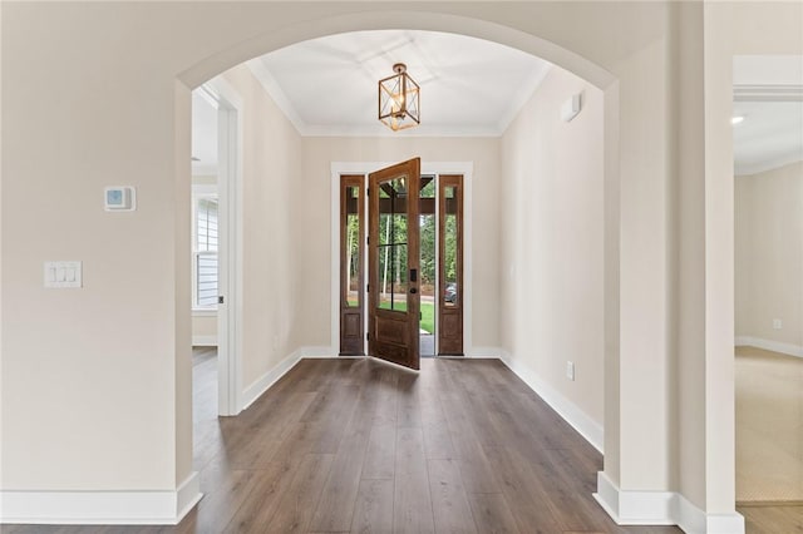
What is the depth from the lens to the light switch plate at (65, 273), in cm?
186.3
